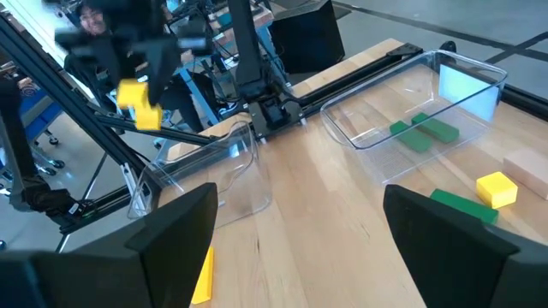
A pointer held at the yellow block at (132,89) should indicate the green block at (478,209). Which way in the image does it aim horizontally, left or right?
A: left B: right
B
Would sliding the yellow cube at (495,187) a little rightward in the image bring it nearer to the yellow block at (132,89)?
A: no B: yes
A
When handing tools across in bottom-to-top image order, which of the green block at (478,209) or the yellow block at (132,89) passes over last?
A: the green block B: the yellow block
B
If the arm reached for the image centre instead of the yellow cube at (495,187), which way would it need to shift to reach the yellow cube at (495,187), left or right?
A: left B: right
B
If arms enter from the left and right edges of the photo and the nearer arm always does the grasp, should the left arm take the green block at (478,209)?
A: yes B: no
B
